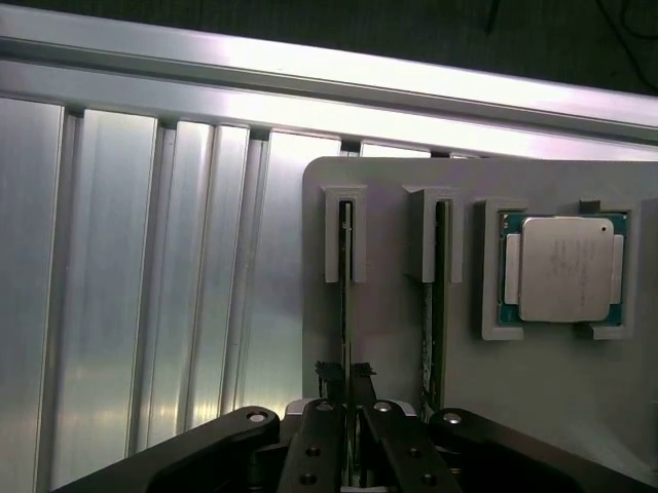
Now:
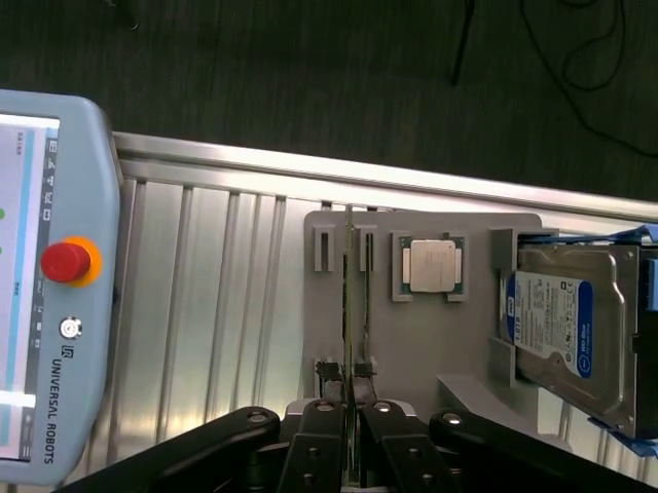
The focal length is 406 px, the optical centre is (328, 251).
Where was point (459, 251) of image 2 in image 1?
[619, 238]
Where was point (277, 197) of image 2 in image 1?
[252, 131]
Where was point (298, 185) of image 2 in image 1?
[296, 110]
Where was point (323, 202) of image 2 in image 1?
[344, 141]
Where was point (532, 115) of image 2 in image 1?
[580, 70]
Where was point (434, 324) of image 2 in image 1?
[555, 378]
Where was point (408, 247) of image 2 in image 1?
[517, 230]
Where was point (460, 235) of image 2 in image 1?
[621, 207]
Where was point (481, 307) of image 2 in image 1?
[646, 347]
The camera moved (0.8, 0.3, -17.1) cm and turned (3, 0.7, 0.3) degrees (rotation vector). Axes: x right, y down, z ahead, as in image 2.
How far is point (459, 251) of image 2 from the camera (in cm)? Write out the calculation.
Same point in image 1: (619, 238)
Lens distortion: small
Without the rotation = (619, 238) rotated by (-3, -0.7, -0.3) degrees = (611, 258)
Shift in x = 611 − 459 = 152 px
Pixels from centre = 611 − 328 = 283 px
Depth = (focal length × move right − pixels from centre × move ahead) ÷ shift = (406 × 0.8 − 283 × (-17.1)) ÷ 152 = (324.8 − (-4839.3)) ÷ 152 = 5164.1 ÷ 152 = 34.0 cm
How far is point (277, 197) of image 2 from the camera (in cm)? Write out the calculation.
Same point in image 1: (252, 131)
Lens distortion: small
Without the rotation = (252, 131) rotated by (-3, -0.7, -0.3) degrees = (247, 154)
Shift in y = 154 − 197 = -43 px
Pixels from centre = 154 − 251 = -97 px
Depth = (focal length × move down − pixels from centre × move ahead) ÷ shift = (406 × 0.3 − (-97) × (-17.1)) ÷ (-43) = (121.8 − 1658.7) ÷ (-43) = -1536.9 ÷ (-43) = 35.7 cm
